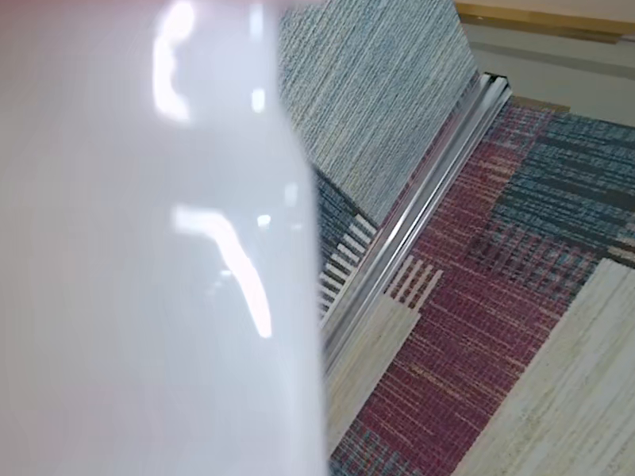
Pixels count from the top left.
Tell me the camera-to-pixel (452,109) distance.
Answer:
approx. 785 mm
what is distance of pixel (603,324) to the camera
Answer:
approx. 672 mm
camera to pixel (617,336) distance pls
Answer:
approx. 663 mm
